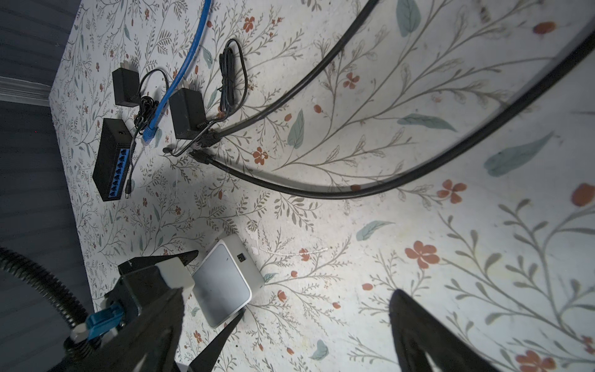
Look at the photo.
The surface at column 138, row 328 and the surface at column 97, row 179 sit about 48 cm from each other.
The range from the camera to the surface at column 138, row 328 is 7 cm.
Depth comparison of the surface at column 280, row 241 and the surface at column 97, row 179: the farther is the surface at column 97, row 179.
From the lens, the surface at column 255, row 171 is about 23 cm away.
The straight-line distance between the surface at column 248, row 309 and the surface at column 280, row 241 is 10 cm.
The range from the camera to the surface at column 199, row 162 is 27 cm.
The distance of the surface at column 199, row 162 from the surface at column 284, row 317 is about 20 cm.
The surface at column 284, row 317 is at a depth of 23 cm.
